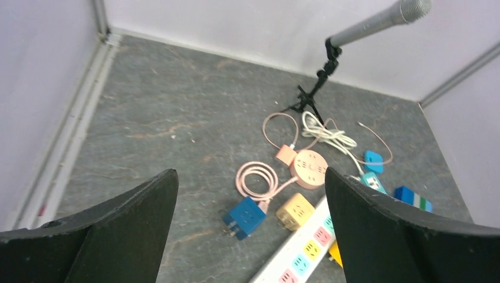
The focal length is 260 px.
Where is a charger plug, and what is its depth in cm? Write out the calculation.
Location: (245, 216)
Opposite edges: (232, 208), (254, 230)
Size in the image = sqrt((254 - 232)**2 + (230 - 208)**2) = 31 px
Physical size ~ 6.0 cm
Depth = focal length * physical size / size in the image = 260 * 6.0 / 31 = 50.3 cm
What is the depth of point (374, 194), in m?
0.101
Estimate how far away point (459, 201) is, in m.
0.808
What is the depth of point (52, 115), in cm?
53.7
